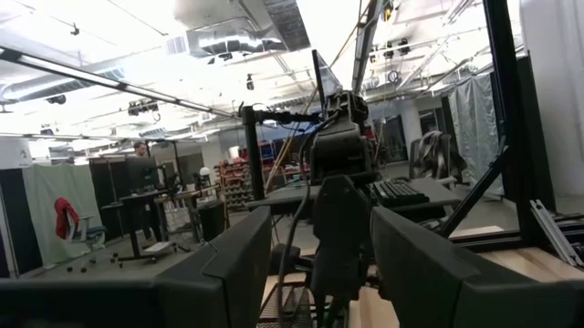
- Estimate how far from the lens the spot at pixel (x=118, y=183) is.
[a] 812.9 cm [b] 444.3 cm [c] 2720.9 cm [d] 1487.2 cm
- [b]
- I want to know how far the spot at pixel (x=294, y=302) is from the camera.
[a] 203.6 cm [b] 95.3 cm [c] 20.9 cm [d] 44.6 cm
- [d]
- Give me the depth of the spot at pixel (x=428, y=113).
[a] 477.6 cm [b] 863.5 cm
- [a]
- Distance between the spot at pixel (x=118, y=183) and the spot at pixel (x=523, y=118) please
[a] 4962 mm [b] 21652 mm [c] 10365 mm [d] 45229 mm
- [a]
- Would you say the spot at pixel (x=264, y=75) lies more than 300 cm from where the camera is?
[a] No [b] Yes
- [b]
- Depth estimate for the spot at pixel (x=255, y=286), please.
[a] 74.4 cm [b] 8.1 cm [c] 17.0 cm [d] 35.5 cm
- [b]
